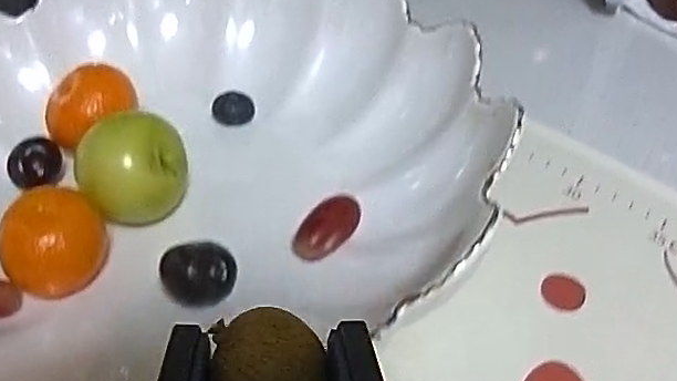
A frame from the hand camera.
With the camera turning rightward, would whatever is at the centre of the current view leave the shot later or earlier than the green apple? -> later
Suppose two grippers wait at opposite side edges of the image. Which one, left or right, has the shorter reach to the green apple? -> left
